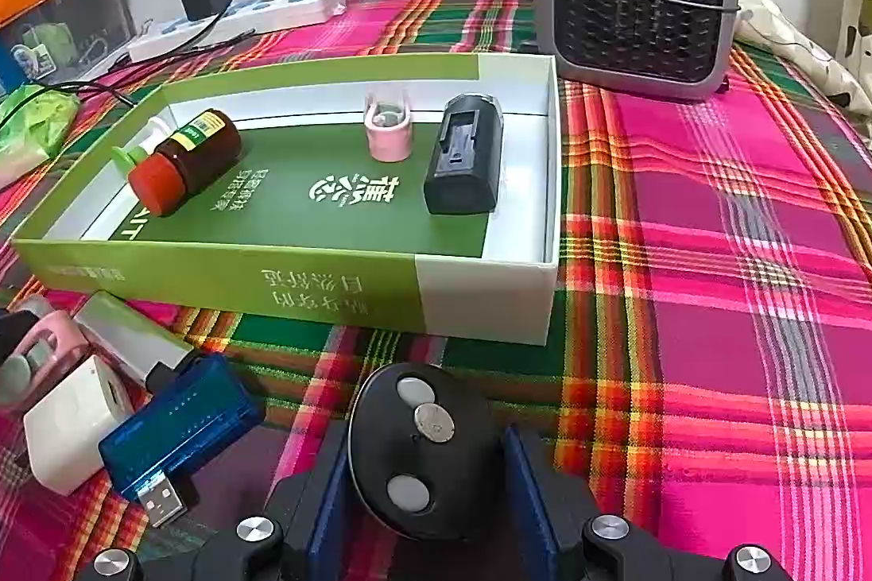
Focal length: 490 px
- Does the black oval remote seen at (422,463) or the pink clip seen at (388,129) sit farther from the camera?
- the pink clip
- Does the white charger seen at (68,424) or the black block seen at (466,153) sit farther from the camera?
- the black block
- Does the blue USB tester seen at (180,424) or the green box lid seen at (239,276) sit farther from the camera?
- the green box lid
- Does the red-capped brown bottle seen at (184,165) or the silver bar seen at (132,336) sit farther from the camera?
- the red-capped brown bottle
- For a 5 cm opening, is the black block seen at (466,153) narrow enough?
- yes
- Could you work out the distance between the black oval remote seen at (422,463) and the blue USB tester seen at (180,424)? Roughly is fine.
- about 7 cm
